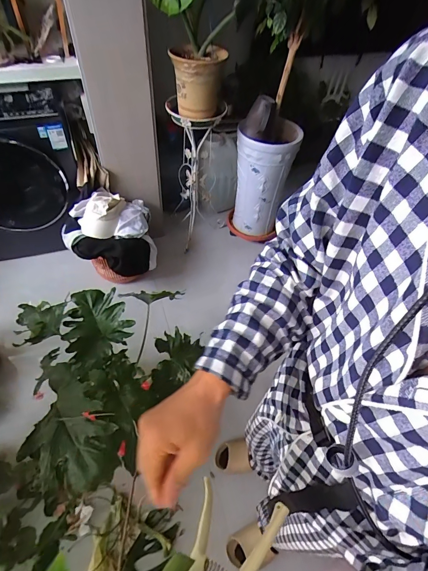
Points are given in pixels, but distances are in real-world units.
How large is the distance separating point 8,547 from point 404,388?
1.354 m

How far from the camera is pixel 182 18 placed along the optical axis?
4.196 feet

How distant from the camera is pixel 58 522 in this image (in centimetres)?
109.3

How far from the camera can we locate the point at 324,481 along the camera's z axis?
1.313 ft

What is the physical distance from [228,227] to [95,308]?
117.8 cm

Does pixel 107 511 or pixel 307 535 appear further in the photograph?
pixel 107 511

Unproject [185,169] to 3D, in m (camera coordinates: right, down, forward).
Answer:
(-0.157, -0.641, 1.803)

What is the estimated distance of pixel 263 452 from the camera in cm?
92.9

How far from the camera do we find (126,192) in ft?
5.574

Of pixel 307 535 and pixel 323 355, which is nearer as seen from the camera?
pixel 323 355

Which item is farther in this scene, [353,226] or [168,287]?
[168,287]

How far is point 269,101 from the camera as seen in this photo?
144.5 centimetres

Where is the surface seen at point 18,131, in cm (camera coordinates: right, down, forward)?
(-80.7, -63.7, 135.0)

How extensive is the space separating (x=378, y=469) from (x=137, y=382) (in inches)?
31.15

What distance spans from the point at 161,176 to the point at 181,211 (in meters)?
0.283

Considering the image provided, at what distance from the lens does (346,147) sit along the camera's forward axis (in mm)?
303

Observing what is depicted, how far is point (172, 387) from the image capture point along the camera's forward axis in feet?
3.315

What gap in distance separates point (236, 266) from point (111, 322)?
1.134 metres

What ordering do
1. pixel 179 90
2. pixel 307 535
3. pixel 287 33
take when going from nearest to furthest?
1. pixel 307 535
2. pixel 287 33
3. pixel 179 90

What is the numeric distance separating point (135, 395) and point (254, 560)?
2.145ft

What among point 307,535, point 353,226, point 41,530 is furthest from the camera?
point 41,530

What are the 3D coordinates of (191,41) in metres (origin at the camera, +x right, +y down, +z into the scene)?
(-0.094, -1.035, 1.383)

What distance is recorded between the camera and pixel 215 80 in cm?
139.9
